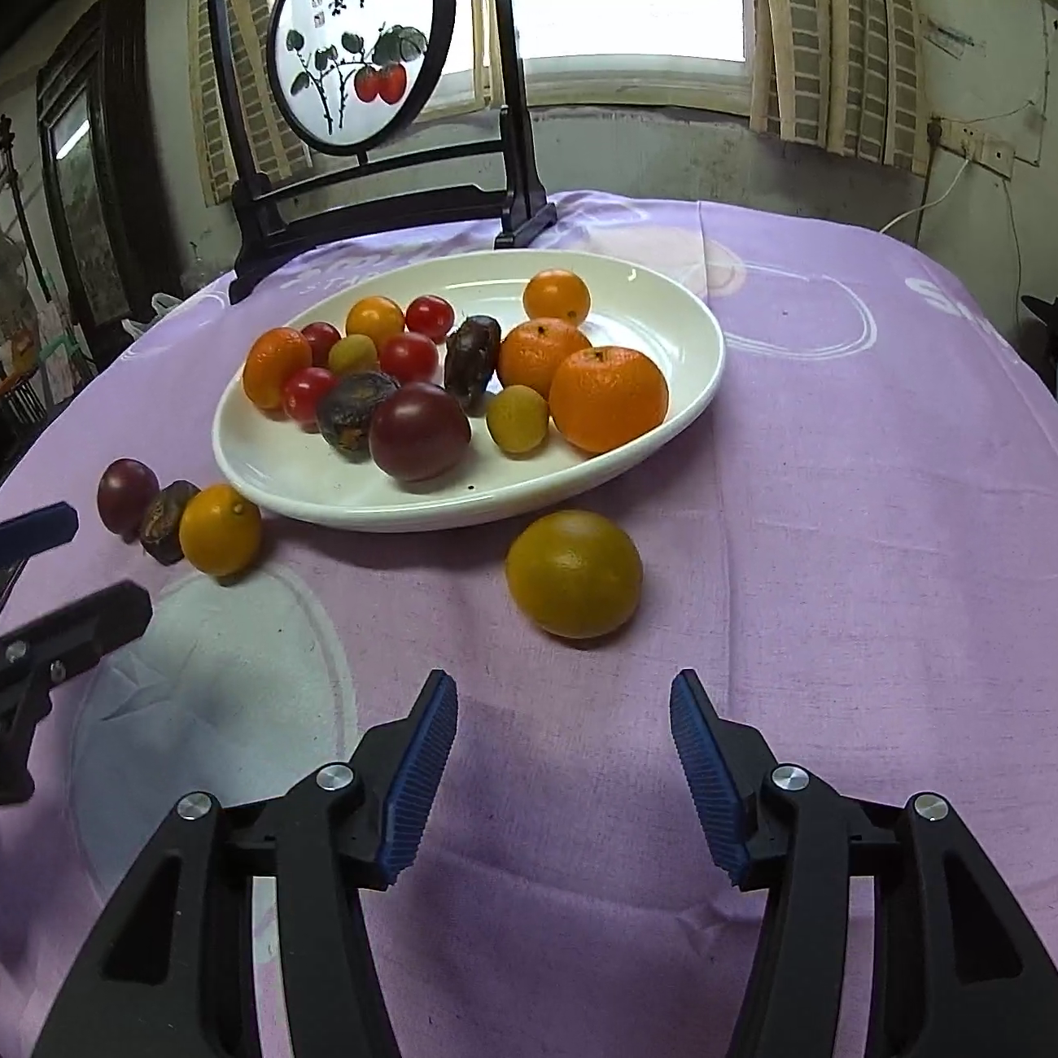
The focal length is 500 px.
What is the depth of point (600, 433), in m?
0.178
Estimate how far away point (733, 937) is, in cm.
9.3
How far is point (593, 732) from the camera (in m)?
0.135
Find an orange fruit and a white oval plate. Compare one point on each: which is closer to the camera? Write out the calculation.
Orange fruit: pixel (609, 395), depth ≈ 17.1 cm
White oval plate: pixel (284, 468), depth ≈ 20.4 cm
Compare the depths: 17.1 < 20.4
Answer: orange fruit
